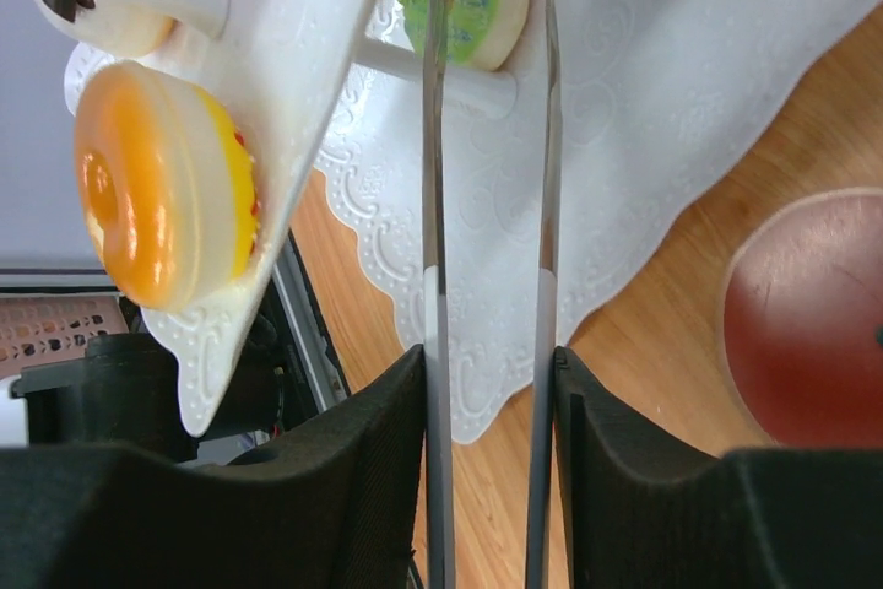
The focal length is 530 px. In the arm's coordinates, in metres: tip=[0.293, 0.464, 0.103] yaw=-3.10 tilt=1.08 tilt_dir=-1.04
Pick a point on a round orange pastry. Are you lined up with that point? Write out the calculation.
Round orange pastry: pixel (163, 162)
Where the gripper would land, going straight down: (640, 344)
Offset right in the image ≈ -0.046 m
Offset up in the image ≈ 0.050 m
Image right, in the arm's axes = (cos(yaw), sin(yaw)) = (cos(-3.10), sin(-3.10)) = (-0.999, -0.042)
Image up, in the arm's axes = (-sin(yaw), cos(yaw)) = (0.042, -0.999)
Move = offset right · image right + offset up · image up = -0.046 · (-0.999, -0.042) + 0.050 · (0.042, -0.999) = (0.048, -0.048) m
New position = tip + move = (0.293, 0.464) + (0.048, -0.048) = (0.341, 0.416) m
Length of the move = √(0.048² + (-0.048)²) = 0.068 m
Lined up (within 0.02 m)? 0.068 ≥ 0.02, so no
